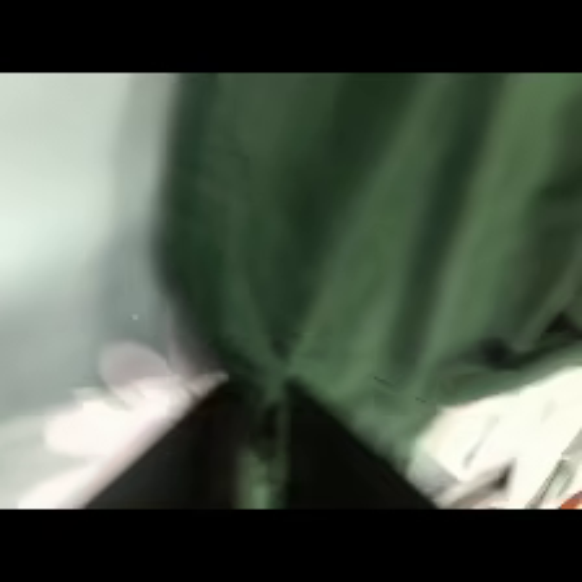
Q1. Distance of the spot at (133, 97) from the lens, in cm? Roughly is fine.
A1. 11 centimeters.

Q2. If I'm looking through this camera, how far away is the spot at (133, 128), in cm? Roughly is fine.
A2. 12 centimeters.

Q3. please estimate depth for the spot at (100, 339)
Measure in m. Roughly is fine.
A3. 0.14 meters.

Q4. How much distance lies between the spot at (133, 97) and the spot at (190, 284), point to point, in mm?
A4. 47 millimeters.

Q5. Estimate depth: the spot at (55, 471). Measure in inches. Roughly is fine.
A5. 6 inches.

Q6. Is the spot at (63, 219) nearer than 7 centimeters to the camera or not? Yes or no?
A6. No.

